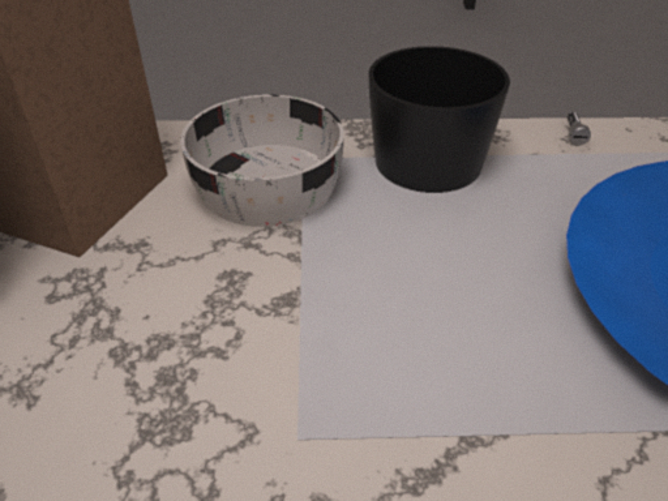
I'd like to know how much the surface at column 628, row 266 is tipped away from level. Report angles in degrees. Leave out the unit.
19
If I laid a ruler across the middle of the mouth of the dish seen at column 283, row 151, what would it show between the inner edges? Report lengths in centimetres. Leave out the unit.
10
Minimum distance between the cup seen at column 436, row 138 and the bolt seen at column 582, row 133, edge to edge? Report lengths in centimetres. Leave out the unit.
7
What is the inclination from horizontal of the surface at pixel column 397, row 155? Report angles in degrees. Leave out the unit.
83
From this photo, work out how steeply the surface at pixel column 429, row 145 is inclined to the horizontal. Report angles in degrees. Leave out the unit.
84
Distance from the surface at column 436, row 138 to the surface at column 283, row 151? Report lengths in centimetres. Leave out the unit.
12
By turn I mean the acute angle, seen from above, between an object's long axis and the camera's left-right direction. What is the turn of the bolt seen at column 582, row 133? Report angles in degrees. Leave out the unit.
85
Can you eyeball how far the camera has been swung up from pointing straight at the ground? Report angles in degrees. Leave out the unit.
48
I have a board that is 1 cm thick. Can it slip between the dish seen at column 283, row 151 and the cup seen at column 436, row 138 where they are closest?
Yep.
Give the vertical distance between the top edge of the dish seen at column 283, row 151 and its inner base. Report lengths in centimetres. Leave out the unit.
4
